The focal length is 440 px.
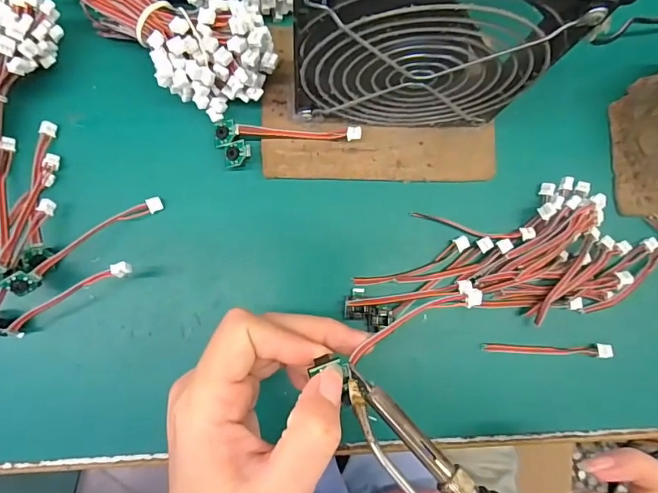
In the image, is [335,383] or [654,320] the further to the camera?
[654,320]

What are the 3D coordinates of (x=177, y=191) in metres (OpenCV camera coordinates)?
(-0.093, -0.034, 0.269)

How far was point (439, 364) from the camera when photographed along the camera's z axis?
0.27 meters

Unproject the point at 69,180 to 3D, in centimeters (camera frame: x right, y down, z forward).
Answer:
(-15.8, -4.0, 26.5)

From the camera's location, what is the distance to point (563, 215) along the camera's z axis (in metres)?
0.27

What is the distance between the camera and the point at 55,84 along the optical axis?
26.0cm

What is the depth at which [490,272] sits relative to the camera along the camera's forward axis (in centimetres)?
26.5

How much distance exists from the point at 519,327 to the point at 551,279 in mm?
35

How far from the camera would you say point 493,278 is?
0.26 metres

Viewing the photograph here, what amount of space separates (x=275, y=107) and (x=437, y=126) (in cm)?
10.2

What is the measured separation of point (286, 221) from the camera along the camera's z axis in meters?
0.27

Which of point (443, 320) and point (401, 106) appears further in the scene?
point (443, 320)

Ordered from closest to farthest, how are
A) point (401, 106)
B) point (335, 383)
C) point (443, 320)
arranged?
point (335, 383), point (401, 106), point (443, 320)

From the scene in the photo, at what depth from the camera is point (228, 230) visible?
263 mm

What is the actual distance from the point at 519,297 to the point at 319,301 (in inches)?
4.80

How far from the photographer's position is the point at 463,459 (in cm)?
39.3

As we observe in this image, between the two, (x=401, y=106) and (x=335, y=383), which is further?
(x=401, y=106)

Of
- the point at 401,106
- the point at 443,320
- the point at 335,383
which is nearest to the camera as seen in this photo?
the point at 335,383

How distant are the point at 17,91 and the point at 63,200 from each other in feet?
0.22

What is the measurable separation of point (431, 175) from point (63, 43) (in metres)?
0.24

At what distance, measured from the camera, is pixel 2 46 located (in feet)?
0.74

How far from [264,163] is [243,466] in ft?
0.55

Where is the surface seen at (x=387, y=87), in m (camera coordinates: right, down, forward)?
(0.030, -0.081, 0.223)
